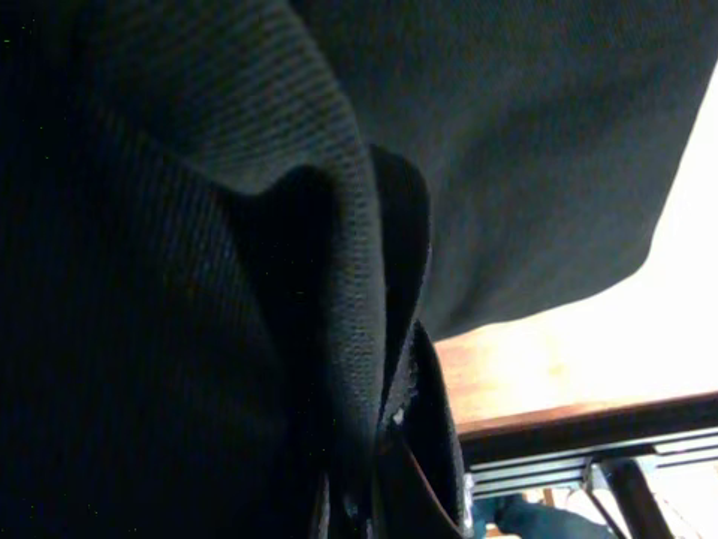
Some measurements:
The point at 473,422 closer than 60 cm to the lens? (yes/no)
Yes
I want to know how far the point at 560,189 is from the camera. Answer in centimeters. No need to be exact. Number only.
20
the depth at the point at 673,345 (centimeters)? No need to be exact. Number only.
28
